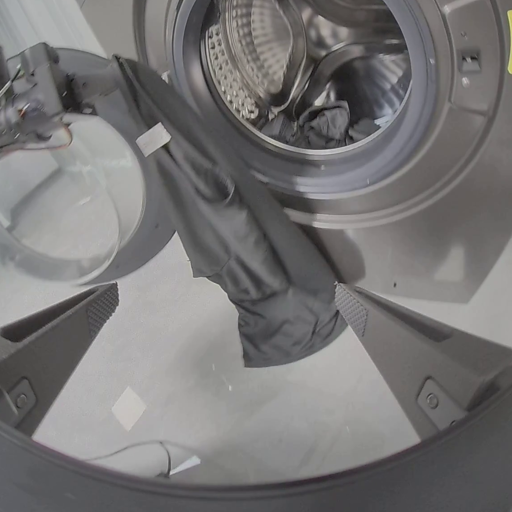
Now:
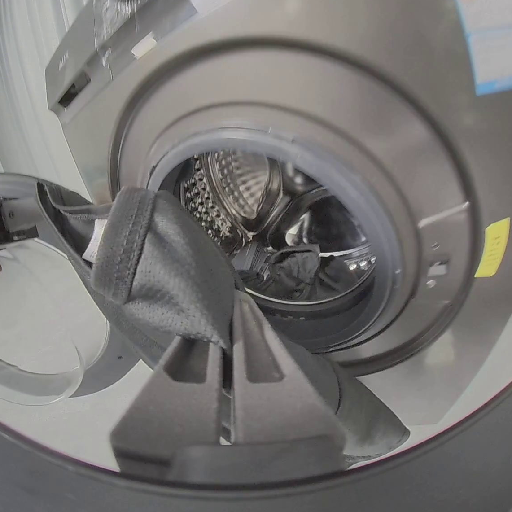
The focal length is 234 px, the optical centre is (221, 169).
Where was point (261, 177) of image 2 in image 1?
[278, 48]
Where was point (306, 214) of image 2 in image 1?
[331, 83]
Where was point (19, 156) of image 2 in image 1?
hidden
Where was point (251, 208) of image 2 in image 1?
[273, 77]
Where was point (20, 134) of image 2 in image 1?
hidden
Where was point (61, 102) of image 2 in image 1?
out of view
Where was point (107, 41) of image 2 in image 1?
out of view
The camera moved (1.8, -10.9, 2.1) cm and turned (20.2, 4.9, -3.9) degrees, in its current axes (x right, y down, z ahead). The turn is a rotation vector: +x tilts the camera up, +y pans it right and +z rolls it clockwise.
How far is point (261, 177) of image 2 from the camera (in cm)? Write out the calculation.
Same point in image 1: (278, 48)
Lens distortion: too large to triangulate
Depth by eye ≈ 54.8 cm
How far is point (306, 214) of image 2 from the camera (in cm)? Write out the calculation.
Same point in image 1: (331, 83)
Lens distortion: too large to triangulate
Depth by eye ≈ 53.2 cm
